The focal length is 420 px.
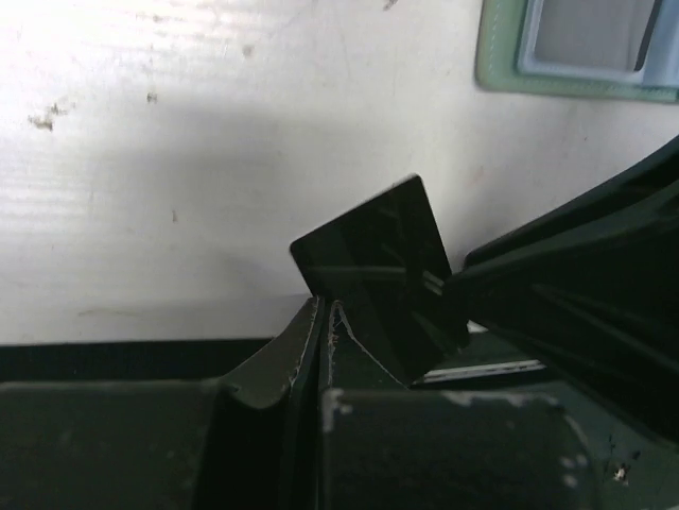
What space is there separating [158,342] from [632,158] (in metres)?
0.209

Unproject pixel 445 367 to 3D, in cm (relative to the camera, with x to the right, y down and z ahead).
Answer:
(4.9, 4.9, 19.0)

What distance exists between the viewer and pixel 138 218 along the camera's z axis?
12.0 cm

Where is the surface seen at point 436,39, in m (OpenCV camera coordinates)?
(0.032, -0.071, 0.133)

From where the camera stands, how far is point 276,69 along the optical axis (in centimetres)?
12.0

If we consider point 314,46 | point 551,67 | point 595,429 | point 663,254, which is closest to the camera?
point 663,254

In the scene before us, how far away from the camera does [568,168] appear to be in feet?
0.564

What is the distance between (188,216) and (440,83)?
93 mm

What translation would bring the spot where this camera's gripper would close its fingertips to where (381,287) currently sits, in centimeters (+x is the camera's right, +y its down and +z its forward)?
(2.2, -0.7, 0.8)

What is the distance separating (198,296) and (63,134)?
5.9 cm

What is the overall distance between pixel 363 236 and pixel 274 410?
0.354 ft

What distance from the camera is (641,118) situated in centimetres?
17.7

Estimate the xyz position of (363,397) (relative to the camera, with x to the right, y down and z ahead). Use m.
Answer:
(0.002, 0.011, 0.033)

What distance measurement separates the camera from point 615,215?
106 mm

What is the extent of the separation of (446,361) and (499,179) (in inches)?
3.27

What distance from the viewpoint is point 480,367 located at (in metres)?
0.196

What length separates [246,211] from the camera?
0.131 m

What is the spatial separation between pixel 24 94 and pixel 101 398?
10.3 centimetres

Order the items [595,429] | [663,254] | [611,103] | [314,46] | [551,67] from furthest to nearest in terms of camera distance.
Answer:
[595,429] > [611,103] > [551,67] > [314,46] > [663,254]

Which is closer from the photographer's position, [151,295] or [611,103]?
[151,295]

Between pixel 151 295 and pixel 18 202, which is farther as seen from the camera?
pixel 151 295

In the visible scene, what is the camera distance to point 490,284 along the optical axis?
0.447 ft

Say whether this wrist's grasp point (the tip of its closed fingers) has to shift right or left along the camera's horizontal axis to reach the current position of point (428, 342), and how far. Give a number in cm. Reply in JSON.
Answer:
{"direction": "right", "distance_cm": 4.3}

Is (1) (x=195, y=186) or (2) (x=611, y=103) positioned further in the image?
(2) (x=611, y=103)

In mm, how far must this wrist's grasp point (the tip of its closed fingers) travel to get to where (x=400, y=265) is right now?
33

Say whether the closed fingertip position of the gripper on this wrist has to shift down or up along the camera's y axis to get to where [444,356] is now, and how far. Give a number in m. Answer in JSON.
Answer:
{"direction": "down", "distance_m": 0.025}

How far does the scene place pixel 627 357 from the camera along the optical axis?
0.382 ft
